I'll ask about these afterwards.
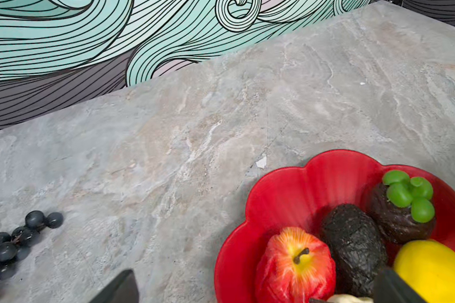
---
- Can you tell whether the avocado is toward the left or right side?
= right
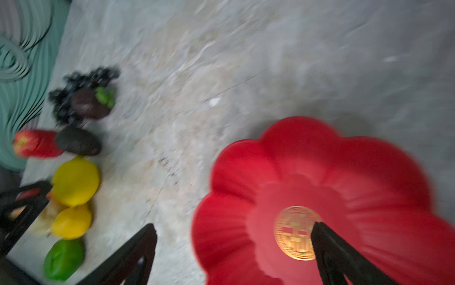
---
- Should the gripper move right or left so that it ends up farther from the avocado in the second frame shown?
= right
